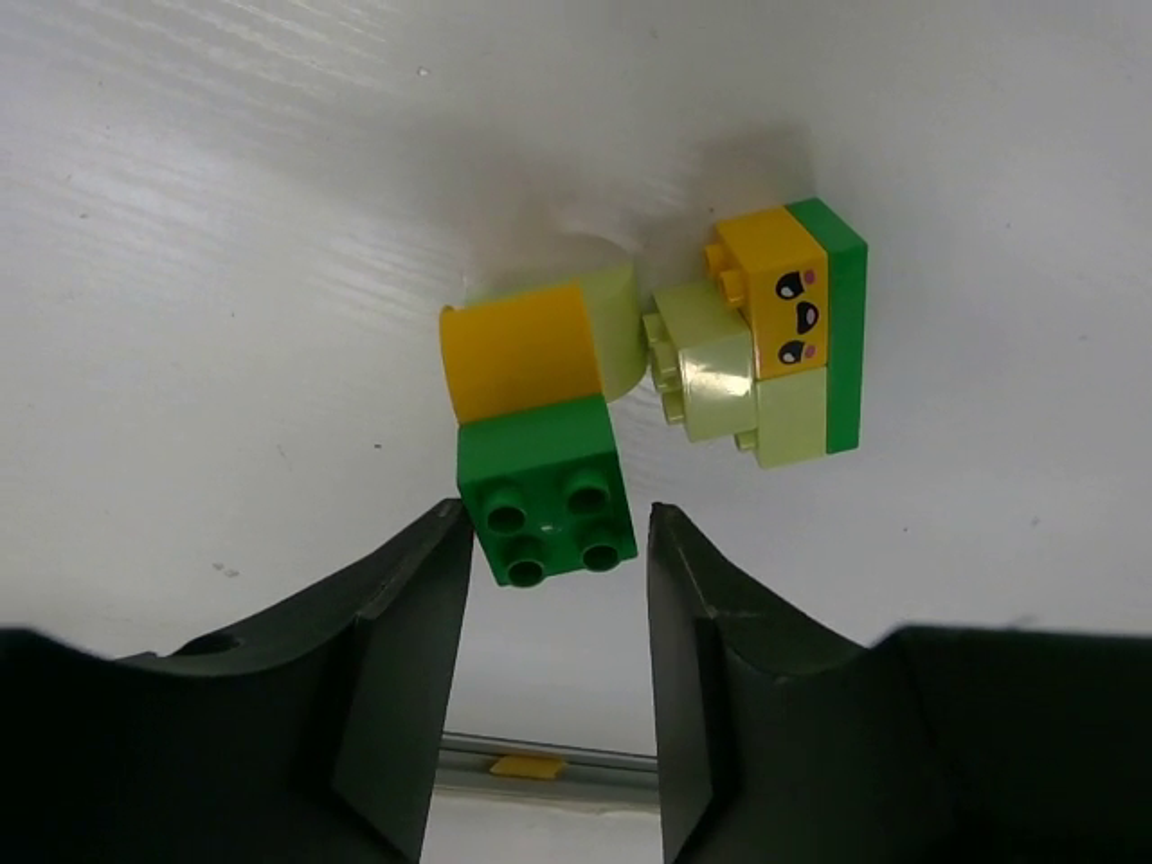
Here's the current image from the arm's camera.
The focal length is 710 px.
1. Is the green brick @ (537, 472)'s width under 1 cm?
nope
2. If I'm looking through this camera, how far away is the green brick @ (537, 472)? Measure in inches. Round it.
approx. 5 in
